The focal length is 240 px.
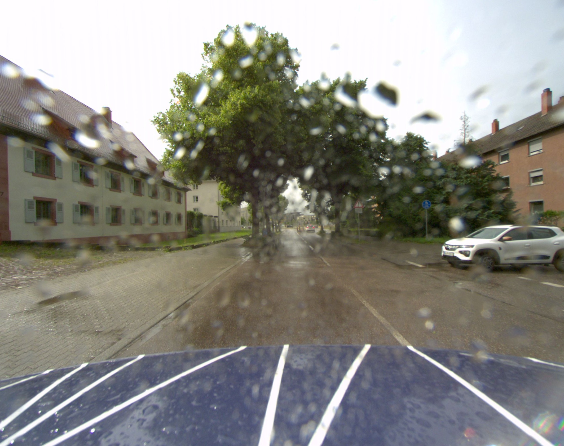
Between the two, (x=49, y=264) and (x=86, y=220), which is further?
(x=86, y=220)

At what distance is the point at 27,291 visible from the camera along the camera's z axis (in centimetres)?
589

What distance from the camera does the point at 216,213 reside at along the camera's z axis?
53502mm

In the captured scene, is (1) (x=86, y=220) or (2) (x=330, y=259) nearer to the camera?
(2) (x=330, y=259)

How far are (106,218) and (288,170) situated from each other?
15976 millimetres

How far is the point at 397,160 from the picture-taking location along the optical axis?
96.6 feet

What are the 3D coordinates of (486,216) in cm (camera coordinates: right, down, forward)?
(1408, -47, 1626)

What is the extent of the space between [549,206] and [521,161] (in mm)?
5039

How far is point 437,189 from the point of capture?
20549 mm

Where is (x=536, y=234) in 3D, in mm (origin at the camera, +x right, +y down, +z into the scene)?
(8106, 384, 7498)

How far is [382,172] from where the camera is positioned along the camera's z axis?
2846 cm

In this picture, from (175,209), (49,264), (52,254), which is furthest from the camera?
(175,209)

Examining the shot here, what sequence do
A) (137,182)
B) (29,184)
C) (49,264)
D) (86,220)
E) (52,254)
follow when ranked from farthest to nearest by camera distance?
(137,182) > (86,220) > (29,184) > (52,254) > (49,264)

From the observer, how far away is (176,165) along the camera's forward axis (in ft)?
46.7

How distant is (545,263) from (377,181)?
2294cm

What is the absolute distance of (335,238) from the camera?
26.0m

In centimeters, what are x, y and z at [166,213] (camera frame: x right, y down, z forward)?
(-1414, -112, 2993)

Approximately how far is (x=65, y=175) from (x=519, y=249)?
2445 cm

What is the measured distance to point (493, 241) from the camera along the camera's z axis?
25.1 ft

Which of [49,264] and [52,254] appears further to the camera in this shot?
[52,254]

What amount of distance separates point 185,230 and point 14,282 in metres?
29.5

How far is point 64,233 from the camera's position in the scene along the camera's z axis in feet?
54.8

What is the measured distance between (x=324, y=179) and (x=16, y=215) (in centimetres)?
2691
